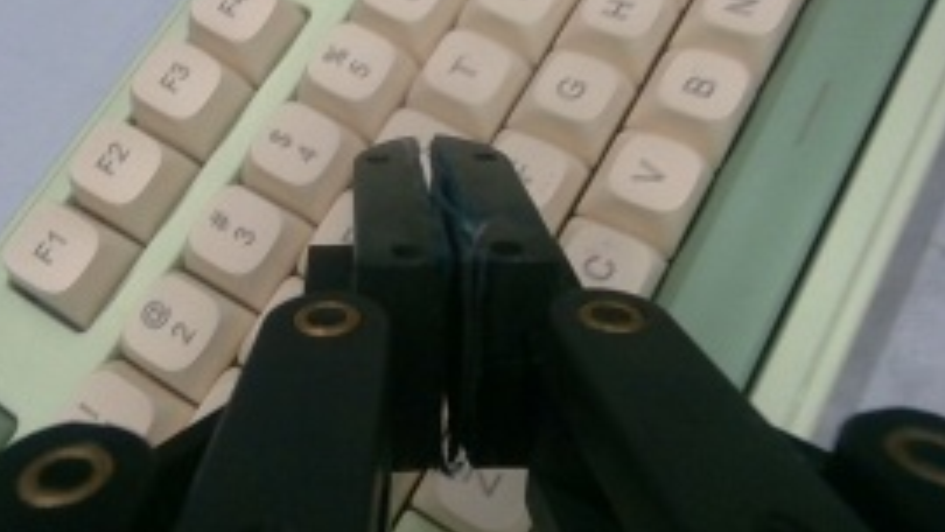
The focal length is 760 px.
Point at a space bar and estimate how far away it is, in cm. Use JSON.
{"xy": [764, 215], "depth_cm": 12.1}
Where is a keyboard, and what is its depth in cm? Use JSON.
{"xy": [677, 12], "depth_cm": 14.0}
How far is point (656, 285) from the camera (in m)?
0.12
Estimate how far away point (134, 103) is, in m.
0.14
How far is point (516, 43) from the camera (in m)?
0.14
